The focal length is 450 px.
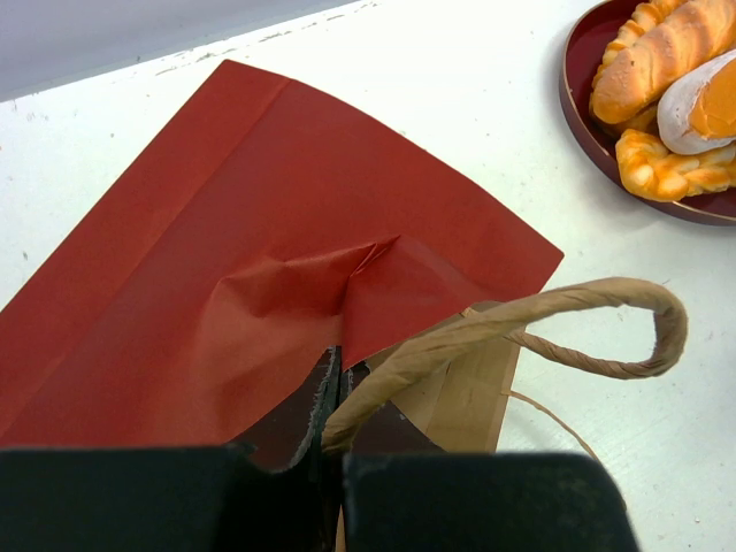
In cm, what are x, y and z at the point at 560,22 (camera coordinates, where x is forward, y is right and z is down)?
(51.7, 21.6, -30.0)

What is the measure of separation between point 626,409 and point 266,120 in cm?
36.0

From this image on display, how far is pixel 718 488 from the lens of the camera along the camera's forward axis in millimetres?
32

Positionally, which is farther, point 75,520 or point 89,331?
point 89,331

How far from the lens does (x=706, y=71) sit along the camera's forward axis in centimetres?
36.2

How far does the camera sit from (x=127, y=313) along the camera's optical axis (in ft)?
0.931

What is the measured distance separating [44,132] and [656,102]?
1.820 feet

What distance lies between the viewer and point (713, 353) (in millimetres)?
384

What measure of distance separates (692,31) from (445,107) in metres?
0.226

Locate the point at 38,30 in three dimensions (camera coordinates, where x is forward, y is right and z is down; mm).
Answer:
(398, -301, -223)

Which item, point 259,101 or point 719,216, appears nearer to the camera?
point 259,101

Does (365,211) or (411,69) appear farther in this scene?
(411,69)

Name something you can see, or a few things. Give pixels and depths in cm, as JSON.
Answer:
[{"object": "tan loop handle", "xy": [552, 305], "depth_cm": 8.0}, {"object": "paper bag", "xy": [230, 254], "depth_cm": 29.2}]

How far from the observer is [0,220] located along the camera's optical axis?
36.1 centimetres

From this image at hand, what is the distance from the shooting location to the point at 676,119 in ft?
1.201

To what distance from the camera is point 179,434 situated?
250mm

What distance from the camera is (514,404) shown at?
0.351 meters

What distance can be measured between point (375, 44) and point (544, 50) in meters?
0.192
